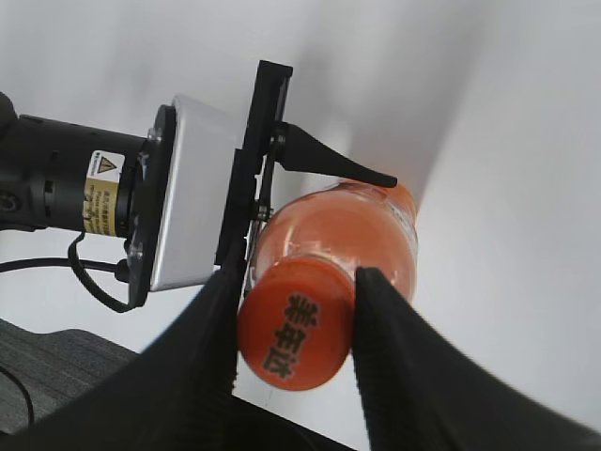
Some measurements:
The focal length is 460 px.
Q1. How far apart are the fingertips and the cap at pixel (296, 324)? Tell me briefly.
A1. The cap at pixel (296, 324) sits 11 millimeters from the gripper's fingertips.

